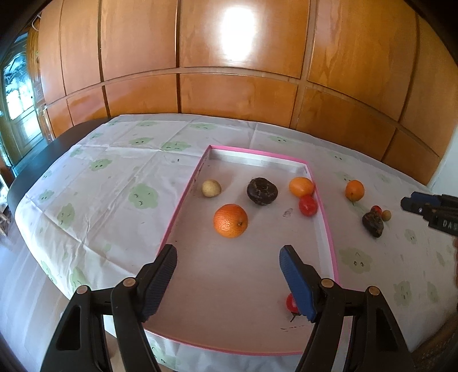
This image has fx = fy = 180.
the orange @ (229, 219) grasp width (m):
0.04
gripper opening for the dark brown fruit @ (261, 190) (m):
0.04
camera-to-tangerine @ (355, 189) distance (m):
0.27
